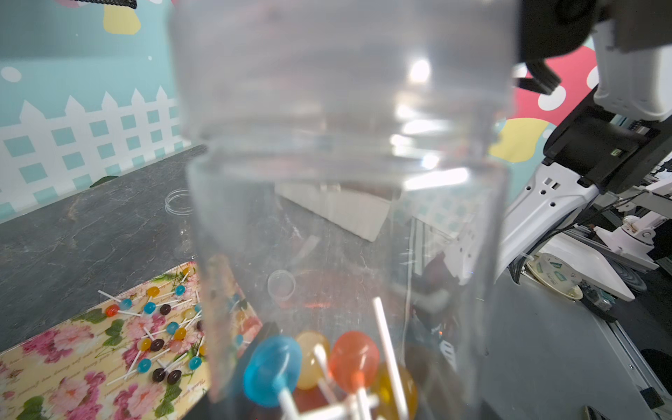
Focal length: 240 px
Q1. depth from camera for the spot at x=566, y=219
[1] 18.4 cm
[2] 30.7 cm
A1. [2]

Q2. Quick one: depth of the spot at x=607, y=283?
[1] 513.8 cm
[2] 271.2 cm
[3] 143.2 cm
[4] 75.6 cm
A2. [4]

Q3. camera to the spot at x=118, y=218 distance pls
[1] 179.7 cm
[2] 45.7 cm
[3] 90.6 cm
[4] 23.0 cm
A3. [2]

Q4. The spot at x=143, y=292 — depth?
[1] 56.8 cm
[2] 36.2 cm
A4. [2]

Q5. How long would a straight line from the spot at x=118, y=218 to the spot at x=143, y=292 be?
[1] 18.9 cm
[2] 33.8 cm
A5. [1]

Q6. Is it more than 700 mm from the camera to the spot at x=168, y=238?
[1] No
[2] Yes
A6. [1]

